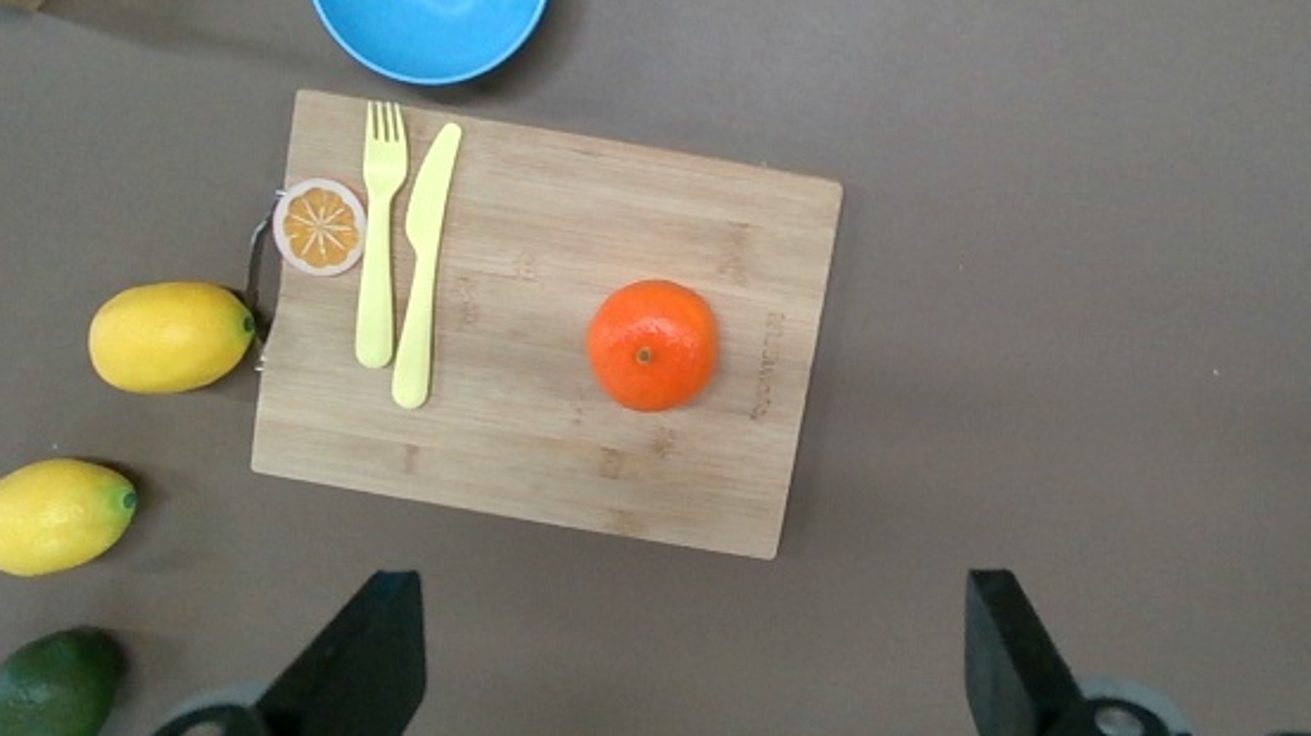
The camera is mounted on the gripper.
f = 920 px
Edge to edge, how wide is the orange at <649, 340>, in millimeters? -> About 71 mm
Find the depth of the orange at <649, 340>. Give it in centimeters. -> About 49.9 cm
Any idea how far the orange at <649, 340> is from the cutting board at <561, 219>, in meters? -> About 0.103 m
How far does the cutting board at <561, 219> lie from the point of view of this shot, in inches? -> About 21.7 in
